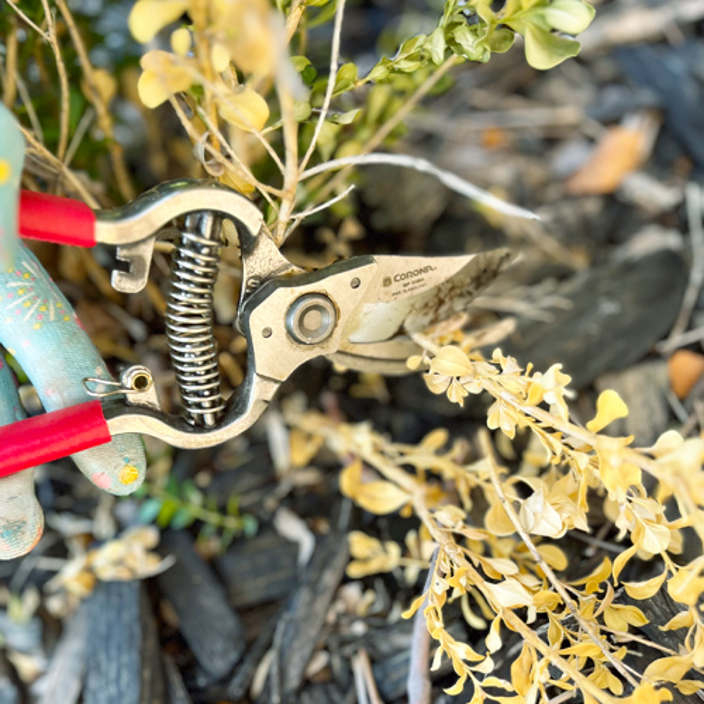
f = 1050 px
### Where along the depth axis is the red handle grip at (x=57, y=220), counting from the camera? Tell me briefly.
Roughly 292 mm.

### Where along the depth axis is the metal blade at (x=418, y=294), counting from the camera? Tell me briefly.
Roughly 340 mm.

### Where along the depth axis is the pivot nut at (x=311, y=318), counting from the camera? Tell me briefly.
Roughly 322 mm.

### Where along the depth axis is the green leaf at (x=547, y=48), counting from the camera? Tell me briefly.
Roughly 305 mm.

### Where along the depth axis is the thin branch at (x=544, y=563), counting from the camera? Tell me briefly.
Roughly 313 mm.

### Where along the depth axis is point (x=431, y=289), counting from the camera? Tell me briefly.
Roughly 342 mm.

### What's the range from the camera to the coil spring at (x=195, y=317)? Tell me briefly.
Approximately 311 mm.

